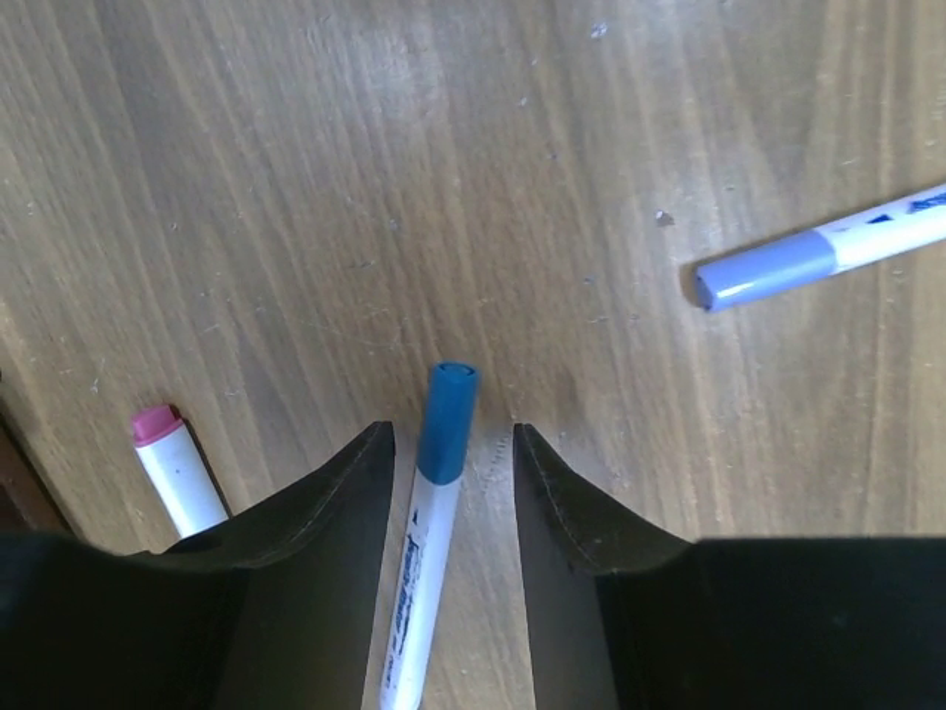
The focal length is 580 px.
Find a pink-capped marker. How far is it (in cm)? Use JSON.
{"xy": [169, 454], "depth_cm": 15.0}
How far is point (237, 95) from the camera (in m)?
0.132
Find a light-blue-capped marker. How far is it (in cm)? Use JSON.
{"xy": [454, 383], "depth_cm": 14.7}
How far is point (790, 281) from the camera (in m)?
0.140
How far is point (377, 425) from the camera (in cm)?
14.2
